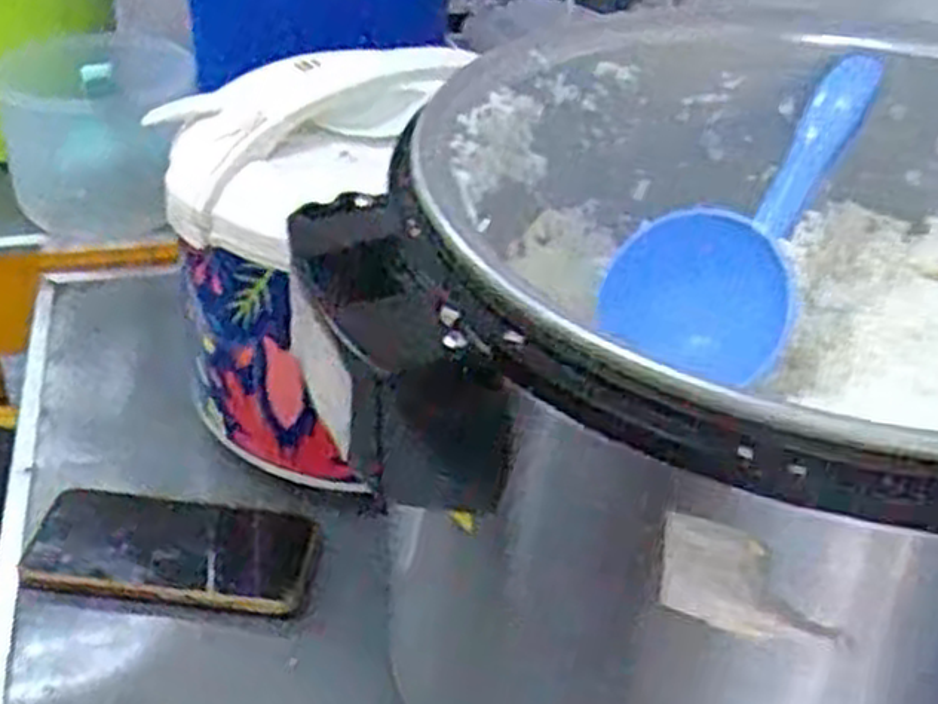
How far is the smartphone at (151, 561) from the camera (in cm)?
66.6
